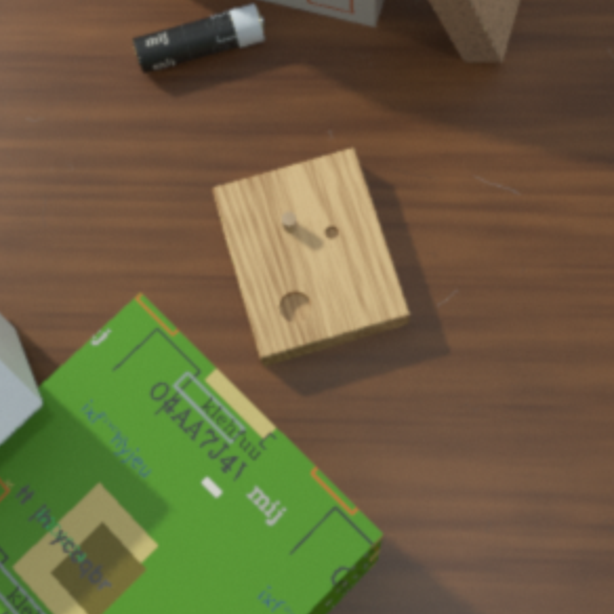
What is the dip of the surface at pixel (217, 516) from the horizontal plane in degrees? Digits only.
0
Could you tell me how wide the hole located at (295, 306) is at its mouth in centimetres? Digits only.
1.2
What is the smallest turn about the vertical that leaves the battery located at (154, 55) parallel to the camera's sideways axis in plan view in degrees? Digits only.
16
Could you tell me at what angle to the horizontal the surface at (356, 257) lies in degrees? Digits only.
0
